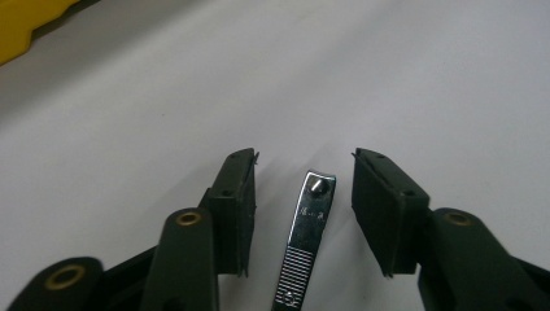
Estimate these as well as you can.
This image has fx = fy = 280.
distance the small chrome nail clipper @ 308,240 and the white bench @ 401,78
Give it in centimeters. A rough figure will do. ~10 centimeters.
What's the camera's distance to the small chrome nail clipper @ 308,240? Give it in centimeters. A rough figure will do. ~10 centimeters.
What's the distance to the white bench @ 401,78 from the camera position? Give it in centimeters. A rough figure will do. ~15 centimeters.
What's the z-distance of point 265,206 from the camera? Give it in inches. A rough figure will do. ~5 inches.
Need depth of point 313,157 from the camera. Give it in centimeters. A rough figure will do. ~12 centimeters.
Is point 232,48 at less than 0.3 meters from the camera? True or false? True.
